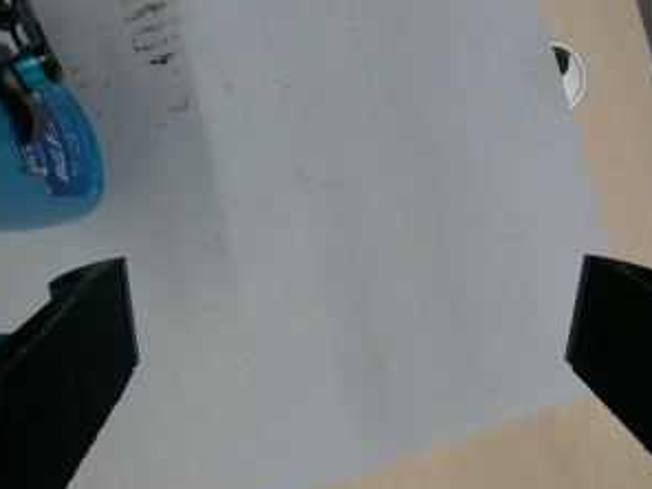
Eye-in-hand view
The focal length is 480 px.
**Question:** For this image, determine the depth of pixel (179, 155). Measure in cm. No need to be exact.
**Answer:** 32

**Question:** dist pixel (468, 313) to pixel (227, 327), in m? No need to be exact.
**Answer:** 0.17

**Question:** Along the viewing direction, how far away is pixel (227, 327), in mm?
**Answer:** 322

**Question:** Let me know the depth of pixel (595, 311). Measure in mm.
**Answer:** 94

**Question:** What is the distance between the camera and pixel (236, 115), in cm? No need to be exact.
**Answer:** 32

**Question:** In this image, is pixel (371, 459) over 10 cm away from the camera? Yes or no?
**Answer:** yes

